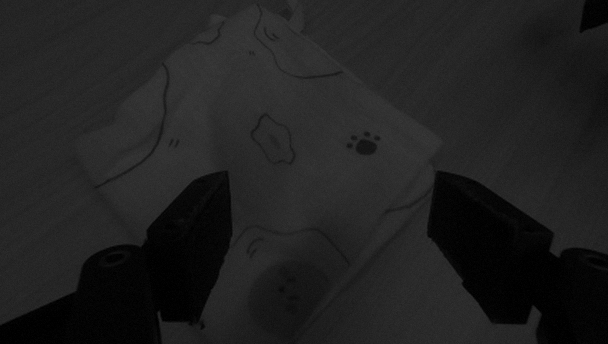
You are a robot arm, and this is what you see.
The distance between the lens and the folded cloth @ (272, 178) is 16 cm.
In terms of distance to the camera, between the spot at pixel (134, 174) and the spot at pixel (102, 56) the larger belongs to the spot at pixel (102, 56).
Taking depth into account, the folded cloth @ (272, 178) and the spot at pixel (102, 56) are 14 cm apart.
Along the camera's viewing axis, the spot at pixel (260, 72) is 18 cm out.
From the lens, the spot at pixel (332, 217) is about 15 cm away.
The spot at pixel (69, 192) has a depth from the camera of 16 cm.
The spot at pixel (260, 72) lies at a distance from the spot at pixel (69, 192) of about 12 cm.
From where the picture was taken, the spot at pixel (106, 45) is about 20 cm away.
